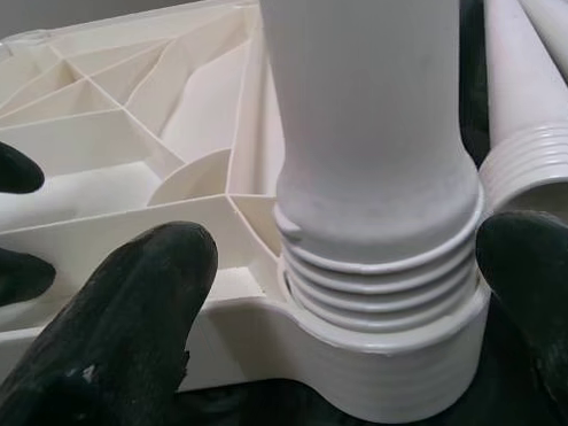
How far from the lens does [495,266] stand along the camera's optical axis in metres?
0.09

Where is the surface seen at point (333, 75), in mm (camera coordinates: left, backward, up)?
(-8, -78, 24)

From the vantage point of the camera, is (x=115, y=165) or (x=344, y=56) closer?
(x=344, y=56)

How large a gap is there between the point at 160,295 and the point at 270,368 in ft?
0.25

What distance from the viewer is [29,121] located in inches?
11.46

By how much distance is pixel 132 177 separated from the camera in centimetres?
27.0

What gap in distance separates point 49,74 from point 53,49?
97 millimetres

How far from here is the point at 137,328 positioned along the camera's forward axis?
0.07 meters

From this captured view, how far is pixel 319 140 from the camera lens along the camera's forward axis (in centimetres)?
8.8

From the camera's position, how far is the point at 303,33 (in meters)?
0.08

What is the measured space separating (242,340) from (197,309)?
47 mm

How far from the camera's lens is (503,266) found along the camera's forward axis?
8.6cm

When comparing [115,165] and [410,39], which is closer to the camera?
[410,39]

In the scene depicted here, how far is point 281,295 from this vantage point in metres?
0.14

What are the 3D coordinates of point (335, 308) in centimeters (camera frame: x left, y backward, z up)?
(-1.2, -10.9, -2.2)

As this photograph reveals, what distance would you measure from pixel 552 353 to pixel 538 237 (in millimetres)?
19

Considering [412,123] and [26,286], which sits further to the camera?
[26,286]

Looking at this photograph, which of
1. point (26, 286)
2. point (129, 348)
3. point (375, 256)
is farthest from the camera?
point (26, 286)

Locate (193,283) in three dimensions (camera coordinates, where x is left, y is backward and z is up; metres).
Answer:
(0.016, -0.087, -0.013)

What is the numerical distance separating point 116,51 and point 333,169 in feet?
1.11

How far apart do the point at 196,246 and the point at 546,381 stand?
6.4cm

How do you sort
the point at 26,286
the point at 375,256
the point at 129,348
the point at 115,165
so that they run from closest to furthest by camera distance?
the point at 129,348, the point at 375,256, the point at 26,286, the point at 115,165

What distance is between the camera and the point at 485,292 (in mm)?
112
